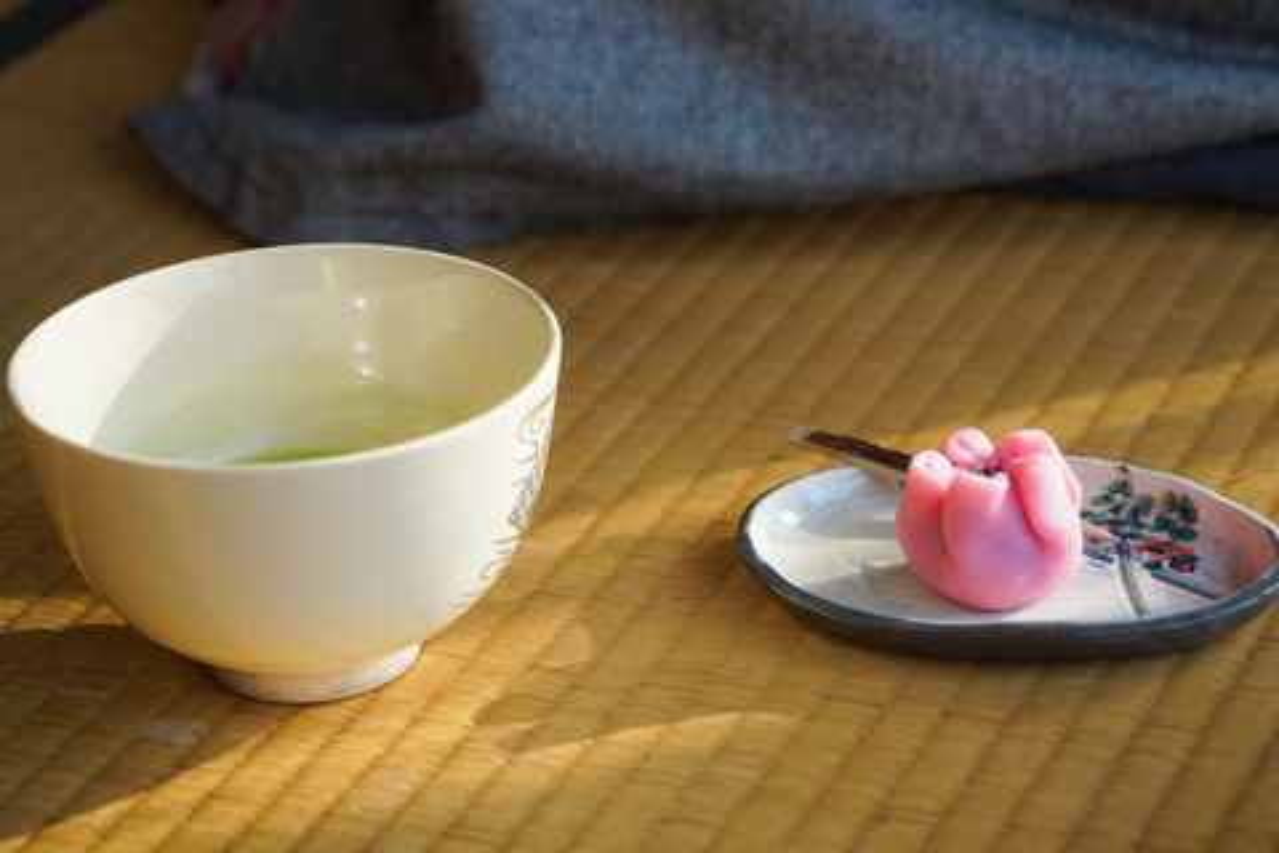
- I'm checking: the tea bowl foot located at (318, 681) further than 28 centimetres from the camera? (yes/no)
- yes
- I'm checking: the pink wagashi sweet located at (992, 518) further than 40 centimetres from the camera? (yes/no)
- yes
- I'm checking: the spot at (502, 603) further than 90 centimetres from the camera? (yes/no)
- no
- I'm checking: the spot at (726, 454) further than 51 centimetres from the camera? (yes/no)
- yes
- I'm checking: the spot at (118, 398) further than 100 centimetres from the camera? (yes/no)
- no
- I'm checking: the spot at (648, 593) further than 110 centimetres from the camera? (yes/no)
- no
